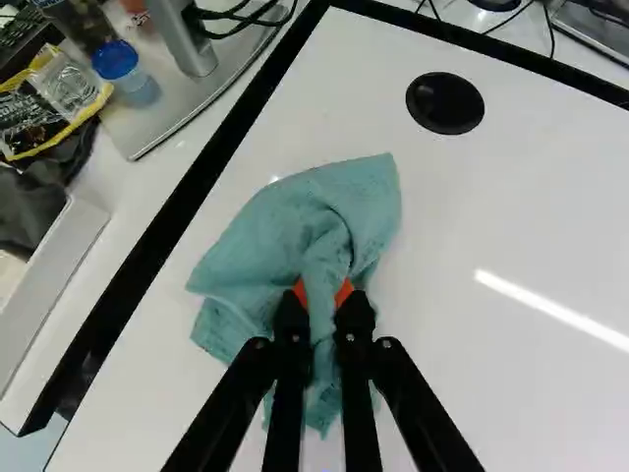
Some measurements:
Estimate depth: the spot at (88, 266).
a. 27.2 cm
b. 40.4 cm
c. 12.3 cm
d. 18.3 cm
a
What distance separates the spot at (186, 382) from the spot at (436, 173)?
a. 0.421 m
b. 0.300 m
b
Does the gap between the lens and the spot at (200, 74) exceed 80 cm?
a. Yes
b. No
b
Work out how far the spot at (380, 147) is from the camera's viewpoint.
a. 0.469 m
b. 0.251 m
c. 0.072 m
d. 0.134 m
b
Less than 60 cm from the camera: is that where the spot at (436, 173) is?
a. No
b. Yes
b
